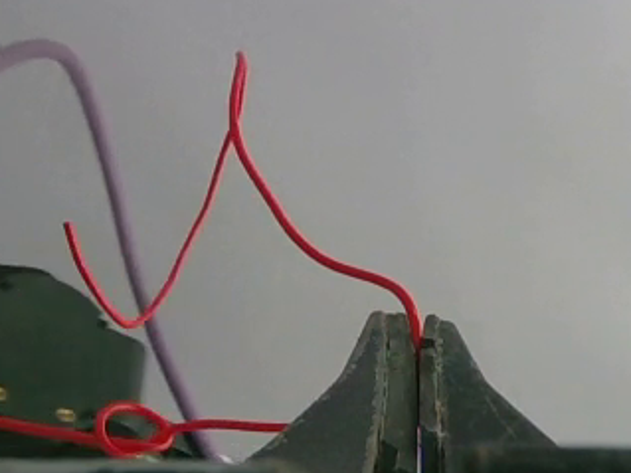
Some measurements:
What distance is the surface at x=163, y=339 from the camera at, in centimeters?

It's roughly 78.6 cm from the lens.

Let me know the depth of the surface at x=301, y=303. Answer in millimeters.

That's 764 mm.

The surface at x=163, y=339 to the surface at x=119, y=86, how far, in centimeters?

Somewhere around 24.9 cm.

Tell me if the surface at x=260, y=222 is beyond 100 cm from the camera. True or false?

false

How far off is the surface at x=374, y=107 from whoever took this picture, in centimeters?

Approximately 66.6 cm.

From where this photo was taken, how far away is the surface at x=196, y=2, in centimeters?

Somewhere near 64.5 cm.

